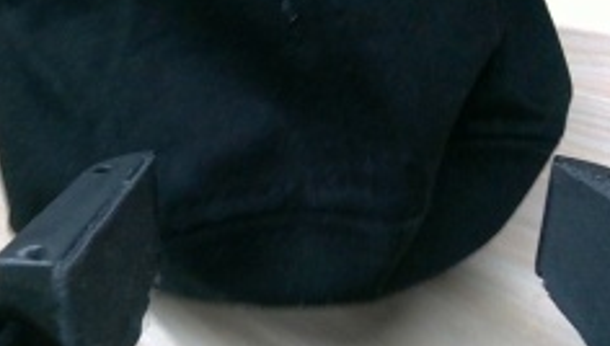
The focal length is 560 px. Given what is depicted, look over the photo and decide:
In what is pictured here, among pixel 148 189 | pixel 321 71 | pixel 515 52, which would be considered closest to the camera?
pixel 148 189

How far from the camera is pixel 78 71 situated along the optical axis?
0.143m

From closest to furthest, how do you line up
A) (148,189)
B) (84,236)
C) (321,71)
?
(84,236), (148,189), (321,71)

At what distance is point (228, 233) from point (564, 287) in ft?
0.247

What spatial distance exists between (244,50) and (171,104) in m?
0.023

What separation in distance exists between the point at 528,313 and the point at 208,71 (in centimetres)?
11.8

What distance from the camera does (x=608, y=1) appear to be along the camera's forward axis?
1.045 feet

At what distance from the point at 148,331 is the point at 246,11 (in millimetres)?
113

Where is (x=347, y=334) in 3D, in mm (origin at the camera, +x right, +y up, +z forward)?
(13, -49, 175)

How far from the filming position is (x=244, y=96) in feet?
0.441

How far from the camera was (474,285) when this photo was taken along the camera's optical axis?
7.17 inches

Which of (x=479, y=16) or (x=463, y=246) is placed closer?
(x=479, y=16)

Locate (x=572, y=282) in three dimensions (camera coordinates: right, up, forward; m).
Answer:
(0.043, -0.018, 0.093)

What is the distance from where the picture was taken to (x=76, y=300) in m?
0.067

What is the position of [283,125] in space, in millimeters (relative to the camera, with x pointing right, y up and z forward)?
(-5, 12, 134)

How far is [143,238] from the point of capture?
90mm

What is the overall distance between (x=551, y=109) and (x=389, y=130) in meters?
0.065

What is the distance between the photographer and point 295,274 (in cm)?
14.0

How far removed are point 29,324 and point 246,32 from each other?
8.5 centimetres

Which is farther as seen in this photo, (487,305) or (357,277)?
(487,305)

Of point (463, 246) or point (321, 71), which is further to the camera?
point (463, 246)

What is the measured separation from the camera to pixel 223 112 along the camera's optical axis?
0.443ft

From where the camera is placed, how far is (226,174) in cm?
13.4
